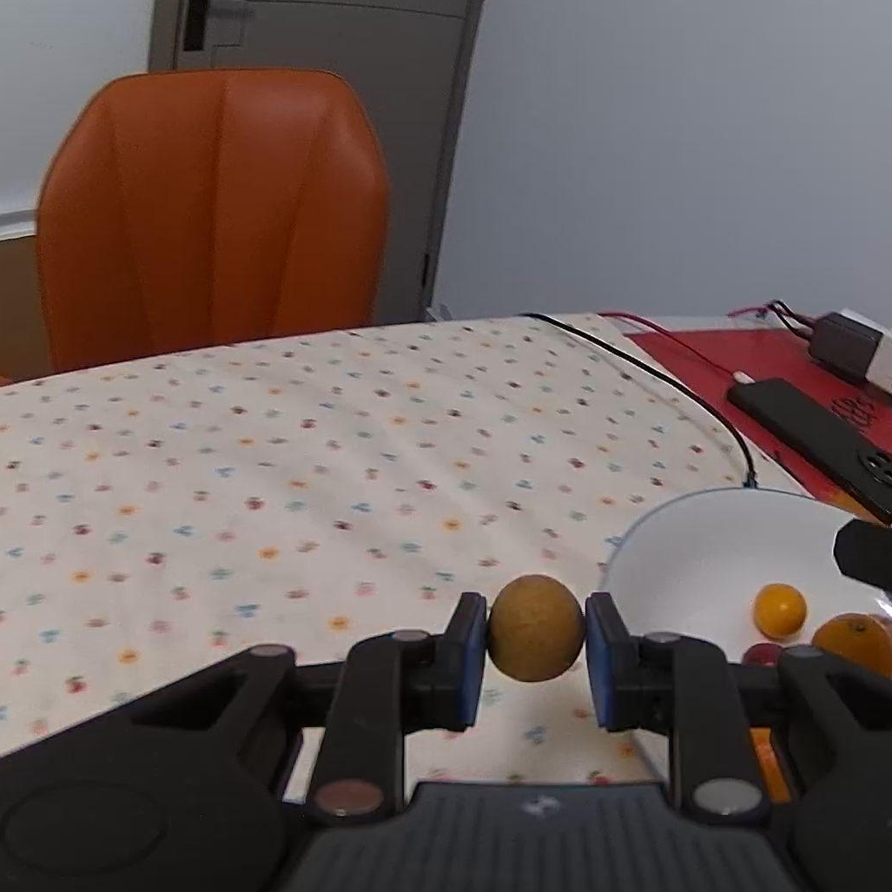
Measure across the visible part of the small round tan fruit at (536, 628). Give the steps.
Actual size ≈ 2.5 cm
Edges: (536, 575), (536, 683)
Apparent size = 683 - 575 = 108 px
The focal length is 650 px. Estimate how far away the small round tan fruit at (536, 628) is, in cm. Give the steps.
Depth = focal length × actual size / apparent size = 650 × 2.5 / 108 = 15.0 cm
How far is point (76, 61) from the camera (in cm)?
104.0
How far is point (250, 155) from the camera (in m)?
0.735
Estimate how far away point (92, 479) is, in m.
0.273
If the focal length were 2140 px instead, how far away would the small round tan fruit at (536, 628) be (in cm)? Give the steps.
Depth = focal length × actual size / apparent size = 2140 × 2.5 / 108 = 49.5 cm
